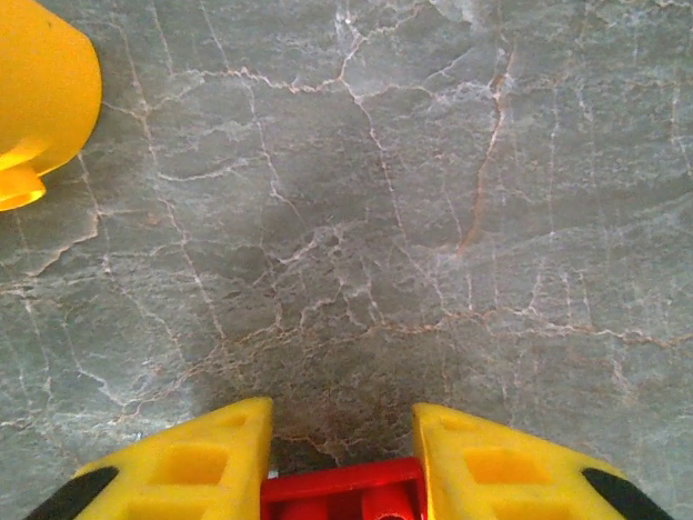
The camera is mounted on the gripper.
measured depth of the surface at [39, 305] - 9.1 cm
the surface at [622, 457] range from camera - 10.2 cm
the surface at [445, 37] z distance from camera - 8.7 cm
Euclidean the surface at [483, 169]–the surface at [445, 37] - 2.8 cm
spatial distance the surface at [339, 188] to the surface at [39, 305] - 6.8 cm
dist the surface at [622, 457] to the surface at [443, 345] - 5.2 cm
